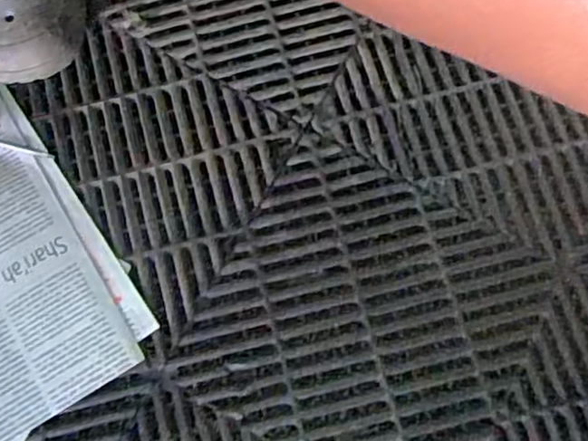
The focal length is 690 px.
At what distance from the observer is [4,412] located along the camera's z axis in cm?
44.5

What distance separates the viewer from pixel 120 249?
0.481 metres

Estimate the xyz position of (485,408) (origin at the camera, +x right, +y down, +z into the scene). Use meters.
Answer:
(0.121, 0.120, 0.472)

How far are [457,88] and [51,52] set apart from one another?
0.299 meters

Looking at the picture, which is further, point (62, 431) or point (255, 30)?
point (255, 30)

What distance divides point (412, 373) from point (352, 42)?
0.244 meters

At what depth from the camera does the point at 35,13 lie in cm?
46.8

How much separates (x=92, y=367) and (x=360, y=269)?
19.1cm

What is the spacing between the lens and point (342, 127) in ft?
1.679

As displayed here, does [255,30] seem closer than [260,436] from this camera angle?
No

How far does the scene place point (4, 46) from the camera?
1.512 ft

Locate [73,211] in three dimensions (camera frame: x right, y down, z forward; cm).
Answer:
(-15.7, -0.6, 48.1)

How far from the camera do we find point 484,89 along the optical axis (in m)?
0.524

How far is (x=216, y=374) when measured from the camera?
0.468 m

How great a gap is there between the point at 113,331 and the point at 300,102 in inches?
8.32

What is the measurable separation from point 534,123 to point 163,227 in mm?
280

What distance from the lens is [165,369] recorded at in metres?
0.467

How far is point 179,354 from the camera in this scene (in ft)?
1.543

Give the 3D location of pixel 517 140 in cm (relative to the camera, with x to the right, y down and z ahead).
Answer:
(16.1, -5.9, 51.8)

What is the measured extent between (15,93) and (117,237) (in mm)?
141

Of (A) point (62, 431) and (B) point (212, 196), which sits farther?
(B) point (212, 196)
